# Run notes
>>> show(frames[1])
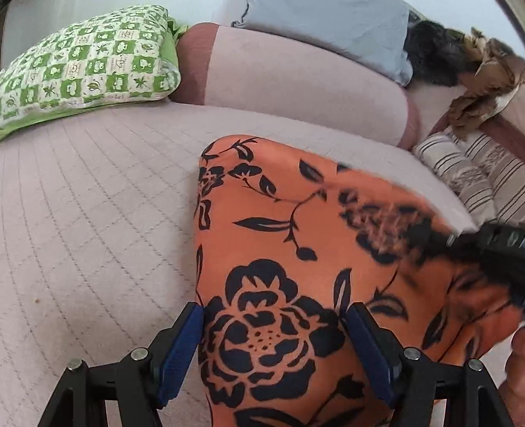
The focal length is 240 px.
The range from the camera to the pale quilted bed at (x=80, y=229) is 18.4 centimetres.
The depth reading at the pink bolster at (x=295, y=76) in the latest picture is 54.1 centimetres.
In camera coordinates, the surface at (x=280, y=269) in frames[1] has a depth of 13.0 centimetres.
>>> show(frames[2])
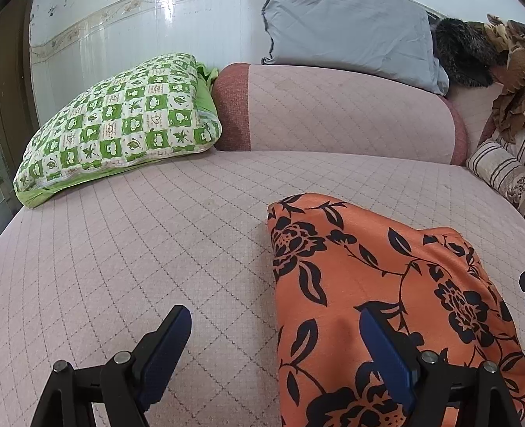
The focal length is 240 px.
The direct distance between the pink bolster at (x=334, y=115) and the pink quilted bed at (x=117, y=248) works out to 53.1 centimetres.
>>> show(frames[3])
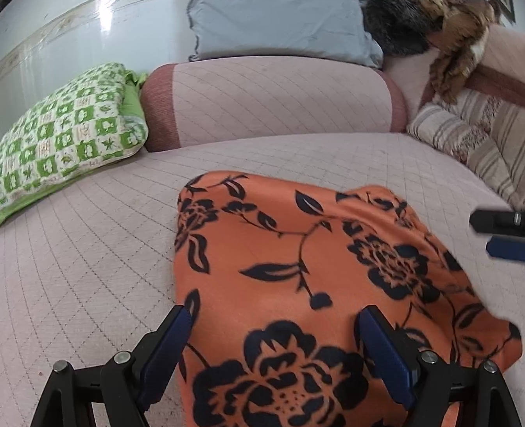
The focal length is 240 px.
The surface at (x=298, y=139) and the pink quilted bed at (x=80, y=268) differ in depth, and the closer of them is the pink quilted bed at (x=80, y=268).
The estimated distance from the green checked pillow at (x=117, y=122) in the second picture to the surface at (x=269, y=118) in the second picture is 33.6 centimetres.
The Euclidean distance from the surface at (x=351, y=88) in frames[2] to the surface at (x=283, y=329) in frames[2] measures 60.1 centimetres.
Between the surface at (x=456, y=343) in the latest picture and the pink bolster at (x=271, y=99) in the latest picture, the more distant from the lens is the pink bolster at (x=271, y=99) in the latest picture.
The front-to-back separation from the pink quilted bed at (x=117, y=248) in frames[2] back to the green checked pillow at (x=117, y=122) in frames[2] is 11.7 centimetres.
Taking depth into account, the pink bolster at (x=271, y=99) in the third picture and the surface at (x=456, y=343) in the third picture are 59.1 centimetres apart.
